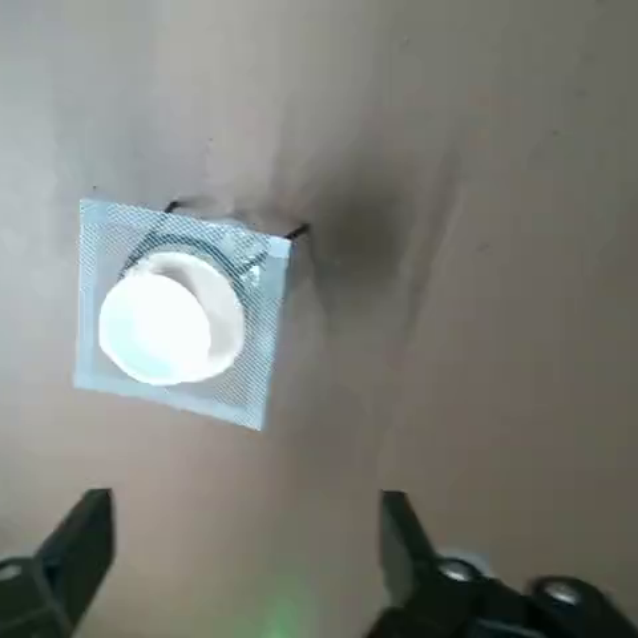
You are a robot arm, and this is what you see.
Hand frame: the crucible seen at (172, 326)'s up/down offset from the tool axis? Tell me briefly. Approximately 3.4 centimetres up.
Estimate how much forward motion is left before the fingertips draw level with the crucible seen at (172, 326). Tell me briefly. About 15.6 centimetres.
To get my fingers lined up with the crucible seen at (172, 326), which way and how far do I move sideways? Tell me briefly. 5.5 centimetres left or so.
